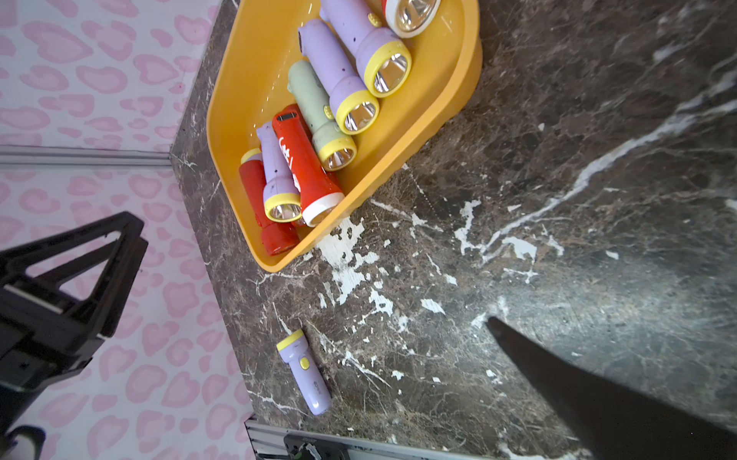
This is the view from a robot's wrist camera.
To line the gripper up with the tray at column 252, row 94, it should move 0.166 m left and 0.084 m up.
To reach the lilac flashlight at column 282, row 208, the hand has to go left.
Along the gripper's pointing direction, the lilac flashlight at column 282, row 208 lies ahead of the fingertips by 0.225 m.
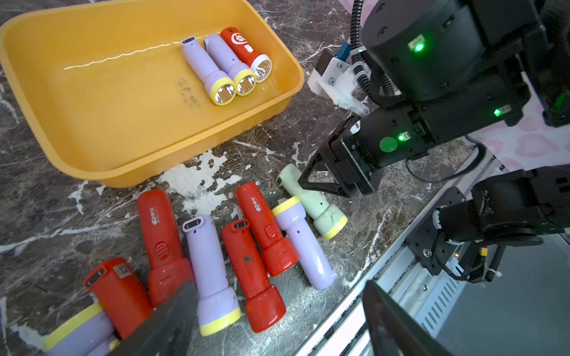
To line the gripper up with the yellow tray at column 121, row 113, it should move 0.240 m left and 0.031 m up.
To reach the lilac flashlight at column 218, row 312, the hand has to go left.
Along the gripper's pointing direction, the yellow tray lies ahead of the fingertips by 0.251 m.
